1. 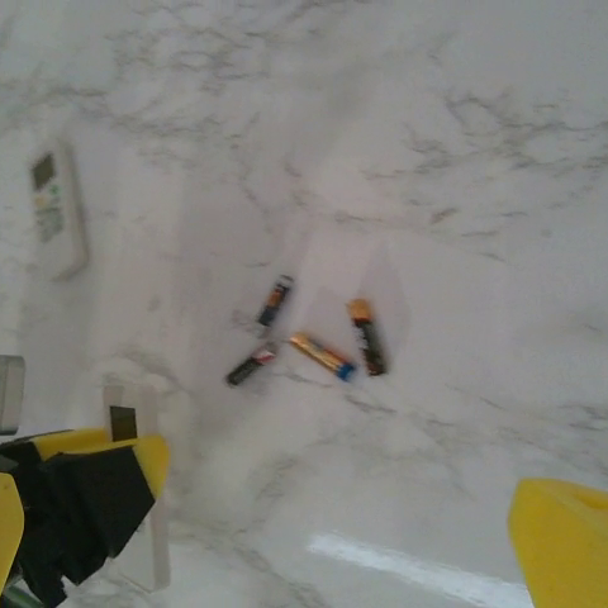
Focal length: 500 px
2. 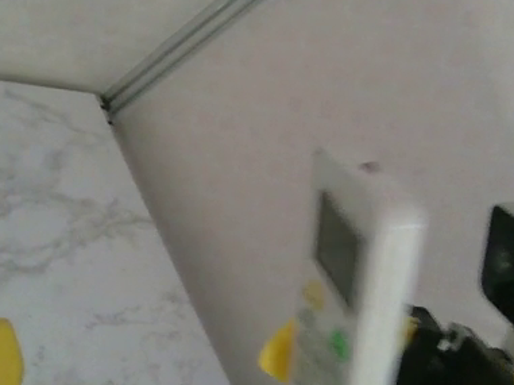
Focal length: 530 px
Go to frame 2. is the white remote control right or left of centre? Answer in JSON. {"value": "right"}
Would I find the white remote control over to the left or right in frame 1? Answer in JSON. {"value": "left"}
